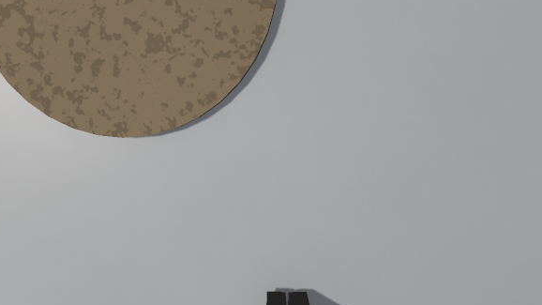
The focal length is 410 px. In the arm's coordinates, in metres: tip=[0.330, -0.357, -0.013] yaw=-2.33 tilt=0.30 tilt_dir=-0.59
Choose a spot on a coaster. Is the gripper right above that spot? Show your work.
Coaster: at (122, 26)
Going straight down, the gripper lands at: (286, 300)
Error right in the picture ~ -0.053 m
Error up in the picture ~ 0.093 m
Picture right, in the arm's axes = (cos(yaw), sin(yaw)) = (cos(-2.33), sin(-2.33)) = (-0.688, -0.725)
Picture up, in the arm's axes = (-sin(yaw), cos(yaw)) = (0.725, -0.688)
Move = error right * picture right + error up * picture up = -0.053 * (-0.688, -0.725) + 0.093 * (0.725, -0.688) = (0.104, -0.026) m
Goal = tip + move = (0.330, -0.357) + (0.104, -0.026) = (0.434, -0.383) m
Distance to move = sqrt(0.104**2 + (-0.026)**2) = 0.107 m
Lined up (within 0.02 m)? 0.107 >= 0.02, so no
